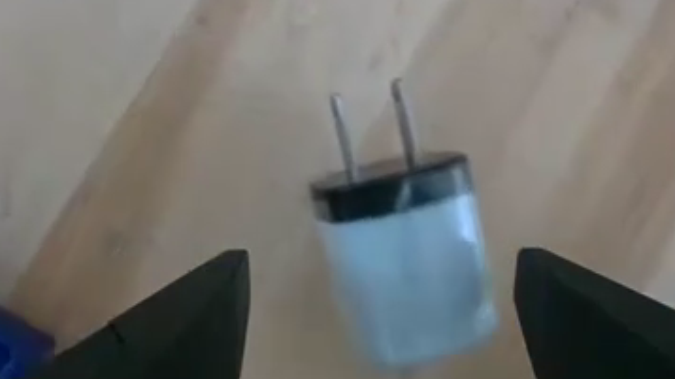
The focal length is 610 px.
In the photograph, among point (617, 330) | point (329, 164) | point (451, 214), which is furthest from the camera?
point (329, 164)

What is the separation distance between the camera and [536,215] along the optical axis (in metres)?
0.140

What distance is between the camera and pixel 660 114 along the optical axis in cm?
14.4

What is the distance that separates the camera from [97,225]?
0.122 m

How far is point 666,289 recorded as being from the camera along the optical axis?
147mm

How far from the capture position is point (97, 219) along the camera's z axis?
122mm

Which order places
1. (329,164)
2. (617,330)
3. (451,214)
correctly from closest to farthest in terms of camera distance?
(617,330) → (451,214) → (329,164)

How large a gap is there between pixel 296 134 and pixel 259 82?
14 millimetres

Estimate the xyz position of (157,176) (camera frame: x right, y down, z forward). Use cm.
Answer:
(-3.7, -0.3, 12.4)

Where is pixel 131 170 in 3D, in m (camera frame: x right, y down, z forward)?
(-0.042, -0.004, 0.123)

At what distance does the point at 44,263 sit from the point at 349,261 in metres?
0.062

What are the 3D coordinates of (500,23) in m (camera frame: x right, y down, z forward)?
(0.036, -0.037, 0.135)

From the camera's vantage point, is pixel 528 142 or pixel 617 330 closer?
pixel 617 330

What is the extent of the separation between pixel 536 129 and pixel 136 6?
0.090 m

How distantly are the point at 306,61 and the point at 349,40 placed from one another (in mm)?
10

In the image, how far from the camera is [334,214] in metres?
0.108

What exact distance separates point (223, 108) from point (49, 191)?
3.8cm

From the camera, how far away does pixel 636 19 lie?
14.1 cm

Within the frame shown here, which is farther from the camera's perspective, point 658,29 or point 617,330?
point 658,29

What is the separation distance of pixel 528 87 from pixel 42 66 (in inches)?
4.06

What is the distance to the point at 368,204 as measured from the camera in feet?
0.345

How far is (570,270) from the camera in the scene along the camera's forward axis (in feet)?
0.312

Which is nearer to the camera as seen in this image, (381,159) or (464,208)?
(464,208)
